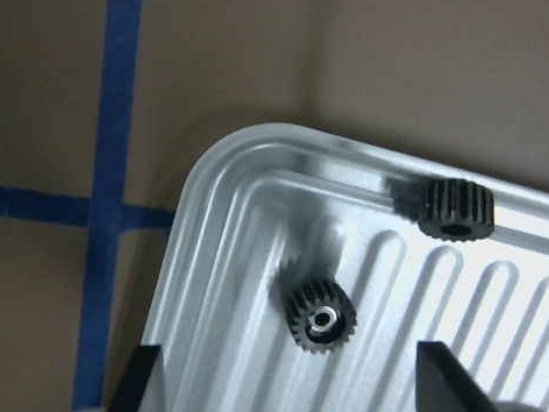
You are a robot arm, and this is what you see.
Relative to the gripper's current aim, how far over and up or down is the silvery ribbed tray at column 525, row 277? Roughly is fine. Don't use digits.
Right: eight centimetres; up: two centimetres
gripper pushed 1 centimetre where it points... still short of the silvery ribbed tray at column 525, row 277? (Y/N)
Y
